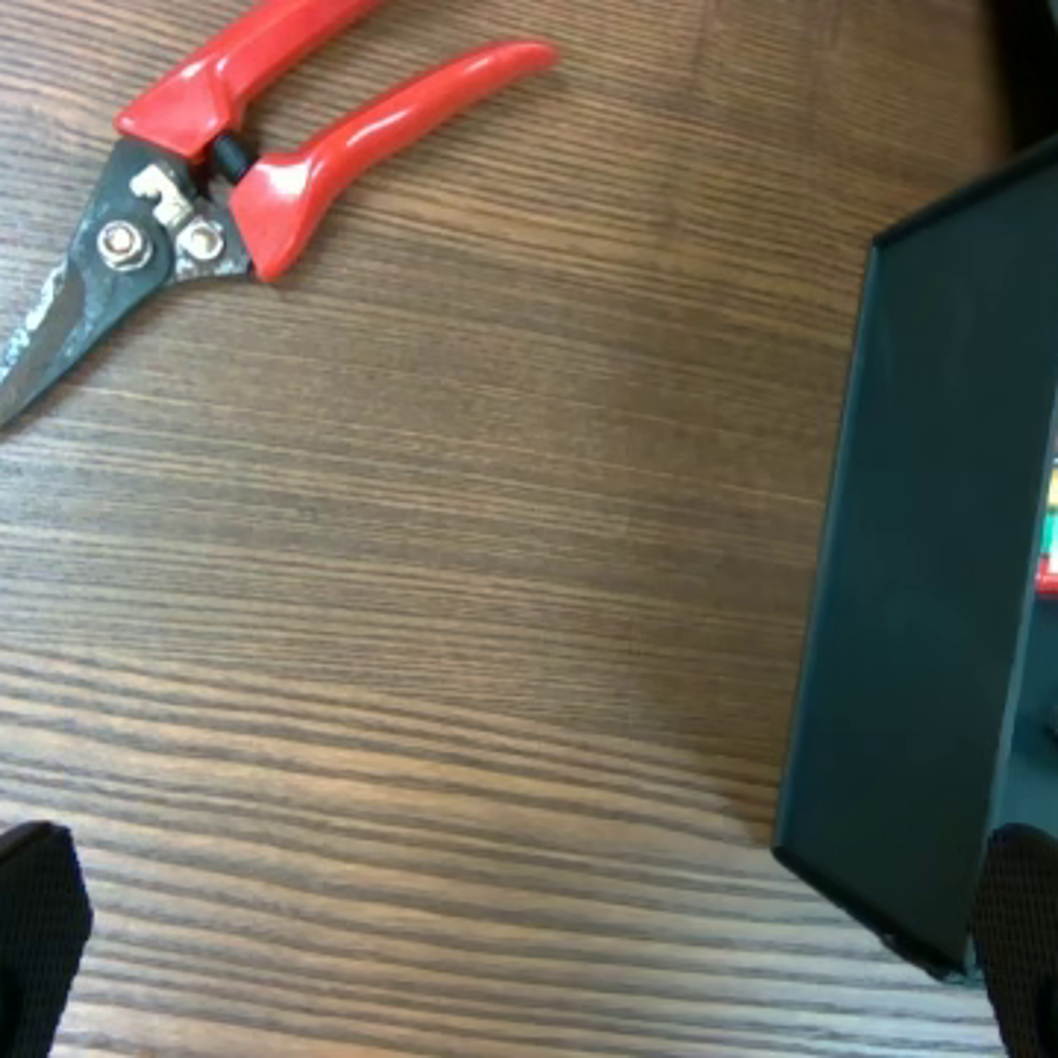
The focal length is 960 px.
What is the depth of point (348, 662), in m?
0.246
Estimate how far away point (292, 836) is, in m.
0.244
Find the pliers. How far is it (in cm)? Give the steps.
Pixel: (166, 236)
Opposite edges: (144, 92), (282, 271)
Size in pixels = sqrt((282 - 144)^2 + (271 - 92)^2) = 226 px
Physical size ≈ 5.1 cm
Depth = focal length * physical size / size in pixels = 960 * 5.1 / 226 = 21.7 cm
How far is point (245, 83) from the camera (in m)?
0.227
